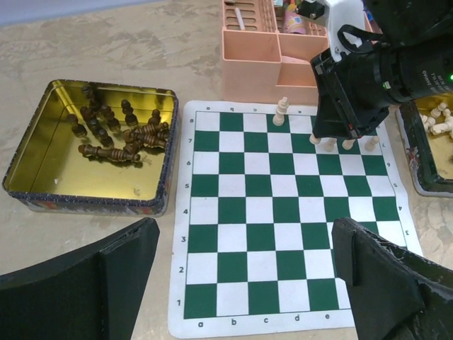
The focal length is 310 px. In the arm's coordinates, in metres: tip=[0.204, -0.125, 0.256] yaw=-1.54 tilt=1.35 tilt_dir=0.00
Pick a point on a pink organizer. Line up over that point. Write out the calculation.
Pink organizer: pixel (263, 69)
Spot straight below the gripper: (233, 296)
Error right in the image ≈ 0.027 m
Error up in the image ≈ 0.294 m
Image right, in the arm's axes = (cos(yaw), sin(yaw)) = (cos(-1.54), sin(-1.54)) = (0.031, -1.000)
Image up, in the arm's axes = (-sin(yaw), cos(yaw)) = (1.000, 0.031)
Move = error right · image right + error up · image up = 0.027 · (0.031, -1.000) + 0.294 · (1.000, 0.031) = (0.295, -0.018) m
New position = tip + move = (0.204, -0.125) + (0.295, -0.018) = (0.499, -0.143) m
Length of the move = √(0.295² + (-0.018)²) = 0.296 m
Lined up to begin with (within 0.02 m)? 0.296 ≥ 0.02, so no
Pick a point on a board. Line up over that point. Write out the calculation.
Board: pixel (267, 188)
Spot straight below the gripper: (233, 296)
Error right in the image ≈ 0.041 m
Error up in the image ≈ 0.143 m
Image right, in the arm's axes = (cos(yaw), sin(yaw)) = (cos(-1.54), sin(-1.54)) = (0.031, -1.000)
Image up, in the arm's axes = (-sin(yaw), cos(yaw)) = (1.000, 0.031)
Move = error right · image right + error up · image up = 0.041 · (0.031, -1.000) + 0.143 · (1.000, 0.031) = (0.144, -0.037) m
New position = tip + move = (0.204, -0.125) + (0.144, -0.037) = (0.348, -0.162) m
Length of the move = √(0.144² + (-0.037)²) = 0.149 m
Lined up to begin with (within 0.02 m)? 0.149 ≥ 0.02, so no
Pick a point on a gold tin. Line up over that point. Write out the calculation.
Gold tin: pixel (59, 180)
Spot straight below the gripper: (233, 296)
Error right in the image ≈ -0.234 m
Error up in the image ≈ 0.134 m
Image right, in the arm's axes = (cos(yaw), sin(yaw)) = (cos(-1.54), sin(-1.54)) = (0.031, -1.000)
Image up, in the arm's axes = (-sin(yaw), cos(yaw)) = (1.000, 0.031)
Move = error right · image right + error up · image up = -0.234 · (0.031, -1.000) + 0.134 · (1.000, 0.031) = (0.127, 0.238) m
New position = tip + move = (0.204, -0.125) + (0.127, 0.238) = (0.331, 0.113) m
Length of the move = √(0.127² + 0.238²) = 0.270 m
Lined up to begin with (within 0.02 m)? 0.270 ≥ 0.02, so no
